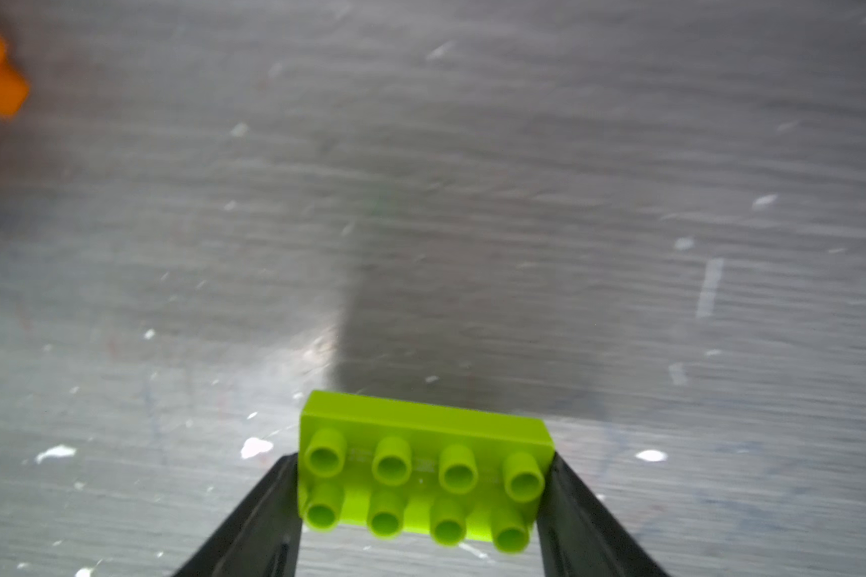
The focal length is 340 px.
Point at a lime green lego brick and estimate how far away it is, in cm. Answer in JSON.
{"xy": [438, 471], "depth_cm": 8.2}
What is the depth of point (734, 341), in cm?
9.8
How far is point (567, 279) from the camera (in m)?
0.095
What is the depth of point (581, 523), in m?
0.066
